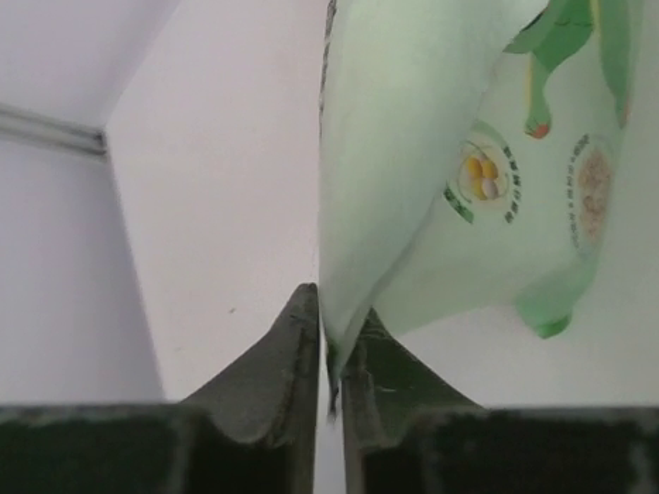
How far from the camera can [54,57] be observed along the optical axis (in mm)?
732

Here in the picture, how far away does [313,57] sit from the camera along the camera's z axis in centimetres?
51.7

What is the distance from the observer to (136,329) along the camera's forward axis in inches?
28.12

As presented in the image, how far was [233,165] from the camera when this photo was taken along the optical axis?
58.2 cm

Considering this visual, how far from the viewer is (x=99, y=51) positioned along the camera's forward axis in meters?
0.748

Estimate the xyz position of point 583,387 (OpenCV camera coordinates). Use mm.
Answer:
(134, 74, 319)

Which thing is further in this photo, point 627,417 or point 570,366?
point 570,366

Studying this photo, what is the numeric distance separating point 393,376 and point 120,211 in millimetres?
714

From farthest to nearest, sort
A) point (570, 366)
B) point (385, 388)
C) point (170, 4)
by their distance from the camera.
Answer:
point (170, 4) → point (570, 366) → point (385, 388)

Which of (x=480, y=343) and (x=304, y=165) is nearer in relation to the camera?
(x=480, y=343)

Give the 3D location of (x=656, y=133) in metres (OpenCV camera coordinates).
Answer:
(0.169, -0.059, 0.307)

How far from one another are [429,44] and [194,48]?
0.595m

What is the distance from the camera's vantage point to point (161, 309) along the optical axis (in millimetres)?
643

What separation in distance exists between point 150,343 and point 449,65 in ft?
2.123

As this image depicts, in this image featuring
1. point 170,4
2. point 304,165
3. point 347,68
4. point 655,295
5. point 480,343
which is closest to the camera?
point 347,68

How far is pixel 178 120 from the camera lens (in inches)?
26.46

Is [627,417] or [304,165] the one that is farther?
[304,165]

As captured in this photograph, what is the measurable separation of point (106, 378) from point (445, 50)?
0.612 meters

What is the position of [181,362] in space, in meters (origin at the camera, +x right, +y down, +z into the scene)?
(-0.145, 0.112, 0.601)

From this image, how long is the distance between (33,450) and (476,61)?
12.8 cm

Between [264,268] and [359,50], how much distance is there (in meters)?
0.410

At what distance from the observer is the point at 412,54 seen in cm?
12.8

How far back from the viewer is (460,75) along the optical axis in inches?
5.32
